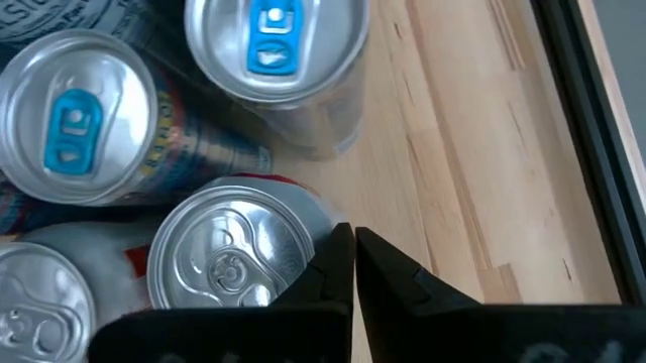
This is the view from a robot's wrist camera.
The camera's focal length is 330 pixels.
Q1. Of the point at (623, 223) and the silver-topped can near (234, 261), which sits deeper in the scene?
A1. the point at (623, 223)

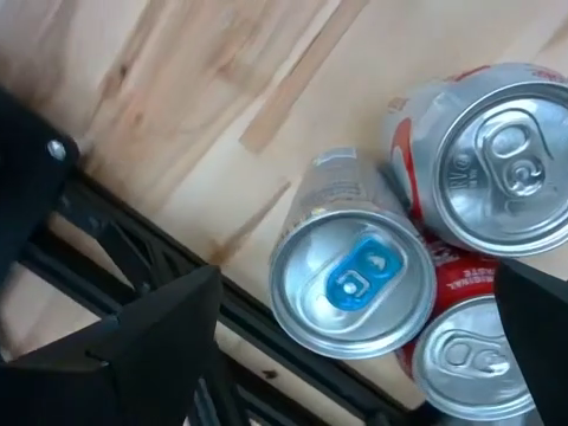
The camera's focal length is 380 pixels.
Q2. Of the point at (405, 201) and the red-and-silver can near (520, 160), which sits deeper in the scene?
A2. the point at (405, 201)

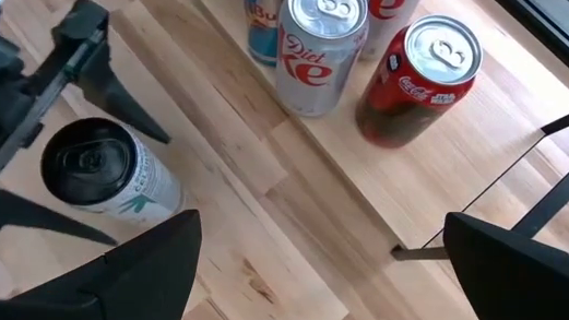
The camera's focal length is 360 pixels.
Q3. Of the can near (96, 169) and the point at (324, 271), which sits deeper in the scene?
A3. the point at (324, 271)

